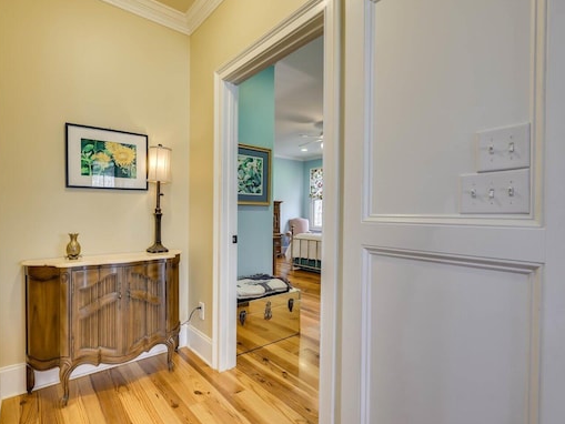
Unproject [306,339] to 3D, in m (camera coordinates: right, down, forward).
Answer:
(0.21, 1.14, 2.74)

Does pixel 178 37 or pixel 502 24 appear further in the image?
pixel 178 37

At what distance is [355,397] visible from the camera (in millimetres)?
1197

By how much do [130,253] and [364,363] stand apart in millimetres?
1780

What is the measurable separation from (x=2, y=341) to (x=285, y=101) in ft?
13.4

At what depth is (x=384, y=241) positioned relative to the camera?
3.69 feet

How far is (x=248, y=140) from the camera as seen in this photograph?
3154mm

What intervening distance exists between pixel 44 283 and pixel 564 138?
2331mm

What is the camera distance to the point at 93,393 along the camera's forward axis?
183cm

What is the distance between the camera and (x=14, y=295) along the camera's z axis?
5.94 ft

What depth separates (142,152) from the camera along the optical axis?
231cm

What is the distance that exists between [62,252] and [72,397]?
890 mm

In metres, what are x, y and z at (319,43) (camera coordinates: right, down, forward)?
(0.33, -1.54, 2.87)

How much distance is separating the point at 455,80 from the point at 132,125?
6.94ft

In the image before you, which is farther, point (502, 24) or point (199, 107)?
point (199, 107)

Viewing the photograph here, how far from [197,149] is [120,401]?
177cm

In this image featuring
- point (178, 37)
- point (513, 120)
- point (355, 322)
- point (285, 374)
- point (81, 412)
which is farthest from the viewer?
point (178, 37)

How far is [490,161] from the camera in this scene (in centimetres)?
88

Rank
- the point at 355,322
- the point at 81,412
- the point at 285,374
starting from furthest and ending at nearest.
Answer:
the point at 285,374
the point at 81,412
the point at 355,322

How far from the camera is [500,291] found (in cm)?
86

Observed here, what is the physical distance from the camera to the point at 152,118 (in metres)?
2.37

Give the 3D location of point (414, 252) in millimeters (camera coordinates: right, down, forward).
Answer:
(438, 136, 1041)

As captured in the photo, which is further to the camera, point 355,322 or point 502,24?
point 355,322
